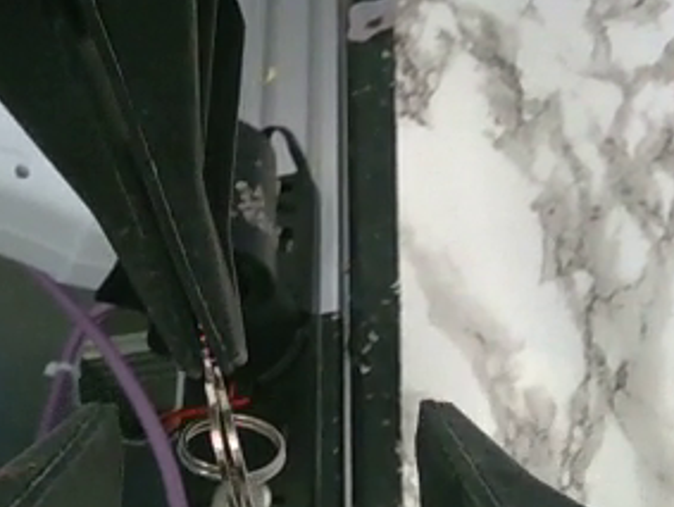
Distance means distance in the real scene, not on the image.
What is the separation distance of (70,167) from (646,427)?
1.056 feet

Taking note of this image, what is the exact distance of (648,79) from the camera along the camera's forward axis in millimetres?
501

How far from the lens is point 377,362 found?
0.471m

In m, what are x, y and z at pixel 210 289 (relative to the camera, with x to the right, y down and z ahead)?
(-0.023, 0.007, 0.173)

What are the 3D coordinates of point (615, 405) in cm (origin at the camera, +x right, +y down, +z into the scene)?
(12.3, 6.8, 41.5)

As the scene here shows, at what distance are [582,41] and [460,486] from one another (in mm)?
462

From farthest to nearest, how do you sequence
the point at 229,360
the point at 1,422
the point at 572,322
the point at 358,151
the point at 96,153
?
the point at 358,151 → the point at 1,422 → the point at 572,322 → the point at 229,360 → the point at 96,153

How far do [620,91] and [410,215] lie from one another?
0.421 feet

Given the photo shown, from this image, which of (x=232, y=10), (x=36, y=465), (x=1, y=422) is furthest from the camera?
(x=1, y=422)

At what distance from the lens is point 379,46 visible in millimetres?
582

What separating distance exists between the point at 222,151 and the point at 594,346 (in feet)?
0.934

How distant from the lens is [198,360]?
0.179 meters

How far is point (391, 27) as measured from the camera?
58.6cm

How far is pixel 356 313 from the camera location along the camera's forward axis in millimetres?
491

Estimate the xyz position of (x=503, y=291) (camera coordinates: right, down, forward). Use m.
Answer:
(0.081, 0.019, 0.462)

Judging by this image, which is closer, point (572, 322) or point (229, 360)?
point (229, 360)

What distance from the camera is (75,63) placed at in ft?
0.475

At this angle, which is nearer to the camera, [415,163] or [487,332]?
[487,332]

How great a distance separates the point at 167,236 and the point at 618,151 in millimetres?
365

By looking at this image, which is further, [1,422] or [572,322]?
[1,422]

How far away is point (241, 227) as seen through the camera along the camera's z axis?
1.198 feet

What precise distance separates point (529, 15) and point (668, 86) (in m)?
0.096

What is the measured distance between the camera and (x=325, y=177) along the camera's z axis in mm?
534
